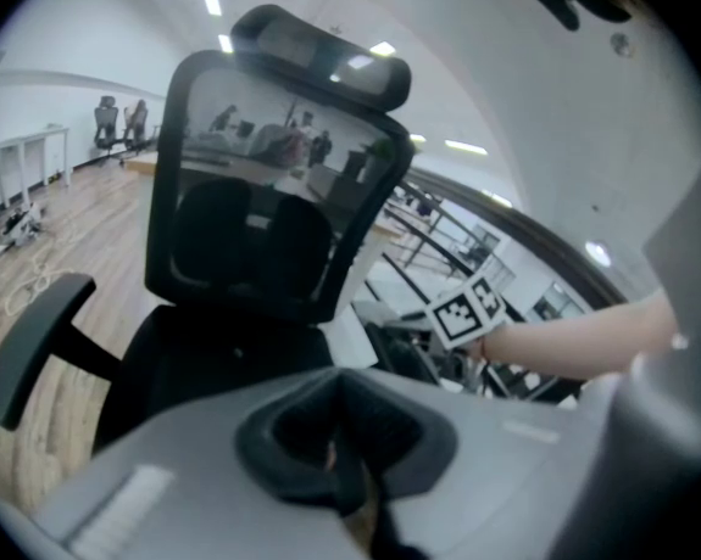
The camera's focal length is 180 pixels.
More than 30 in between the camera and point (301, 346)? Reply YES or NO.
NO
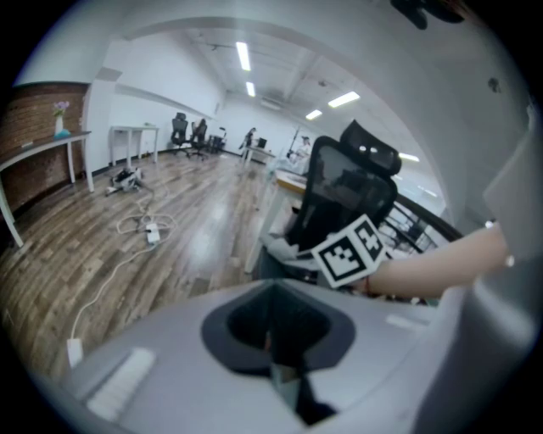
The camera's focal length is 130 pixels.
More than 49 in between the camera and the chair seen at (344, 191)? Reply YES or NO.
NO
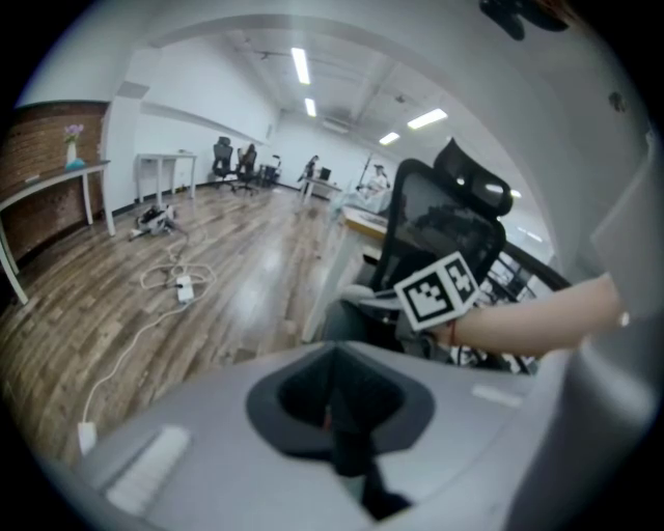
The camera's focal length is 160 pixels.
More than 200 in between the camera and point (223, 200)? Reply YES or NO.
NO
